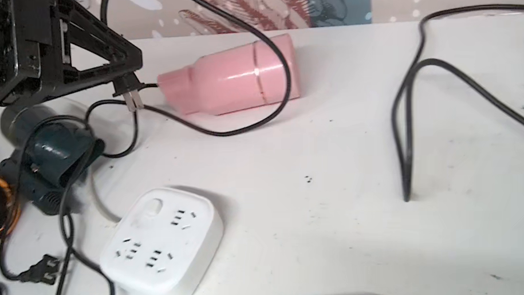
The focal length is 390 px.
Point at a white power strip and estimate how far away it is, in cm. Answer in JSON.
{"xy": [157, 255], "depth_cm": 34.2}
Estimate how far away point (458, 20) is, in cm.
45.8
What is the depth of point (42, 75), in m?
0.24
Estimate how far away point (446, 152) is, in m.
0.36
